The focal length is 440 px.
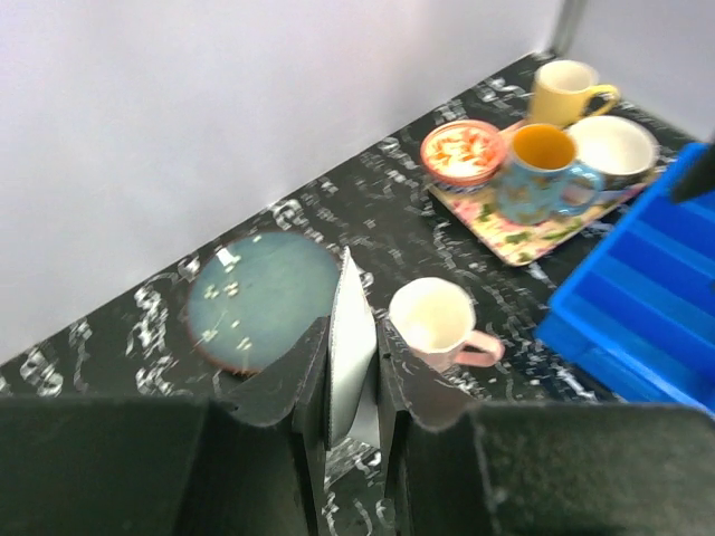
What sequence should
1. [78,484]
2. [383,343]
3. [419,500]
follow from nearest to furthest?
[78,484], [419,500], [383,343]

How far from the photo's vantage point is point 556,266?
0.592m

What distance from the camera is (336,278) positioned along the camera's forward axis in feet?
1.915

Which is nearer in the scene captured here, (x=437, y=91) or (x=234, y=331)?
(x=234, y=331)

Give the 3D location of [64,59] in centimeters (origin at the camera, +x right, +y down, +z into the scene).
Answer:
(-27.0, -19.4, 39.4)

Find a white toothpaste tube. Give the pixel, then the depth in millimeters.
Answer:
[352,336], 116 millimeters

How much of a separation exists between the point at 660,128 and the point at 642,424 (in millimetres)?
869

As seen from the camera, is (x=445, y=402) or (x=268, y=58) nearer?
(x=445, y=402)

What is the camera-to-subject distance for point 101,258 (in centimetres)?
56.1

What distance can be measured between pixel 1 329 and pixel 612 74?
1069 millimetres

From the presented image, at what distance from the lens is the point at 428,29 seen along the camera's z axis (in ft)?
2.125

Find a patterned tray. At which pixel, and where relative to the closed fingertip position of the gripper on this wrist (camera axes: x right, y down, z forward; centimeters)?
[525, 229], offset (24.1, -8.0, 47.3)

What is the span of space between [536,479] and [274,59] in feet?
1.894

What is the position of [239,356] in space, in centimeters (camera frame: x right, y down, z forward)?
(-14.8, 10.5, 53.9)

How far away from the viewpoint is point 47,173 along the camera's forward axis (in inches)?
17.70

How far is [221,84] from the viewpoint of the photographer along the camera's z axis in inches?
19.87

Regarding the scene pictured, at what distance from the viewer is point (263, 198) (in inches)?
26.33

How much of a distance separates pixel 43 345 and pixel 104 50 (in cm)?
40.4

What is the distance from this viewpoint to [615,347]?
0.439 metres
